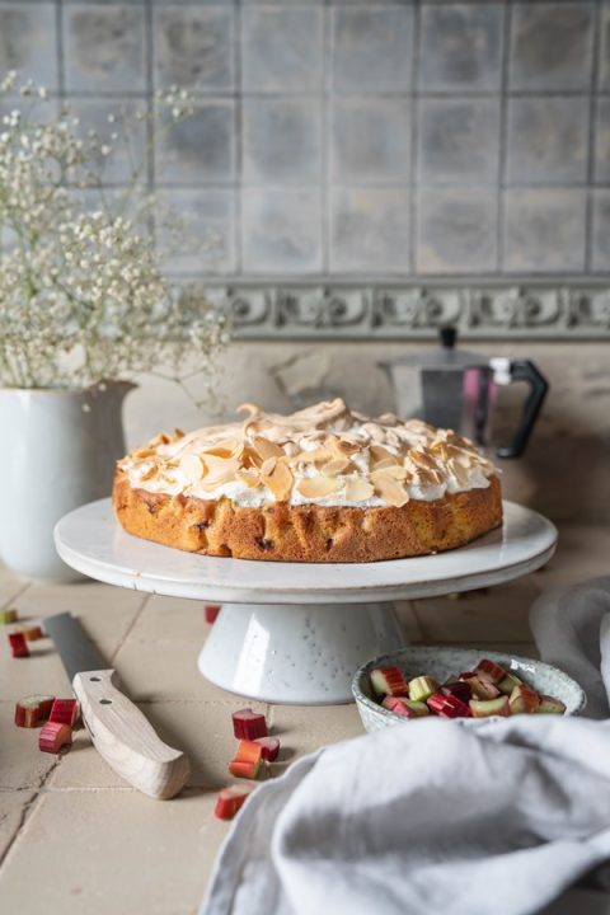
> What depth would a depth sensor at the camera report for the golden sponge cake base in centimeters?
~93.2 cm
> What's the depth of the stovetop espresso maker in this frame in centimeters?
~128.6 cm
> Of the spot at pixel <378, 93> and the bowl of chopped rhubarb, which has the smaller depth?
The bowl of chopped rhubarb
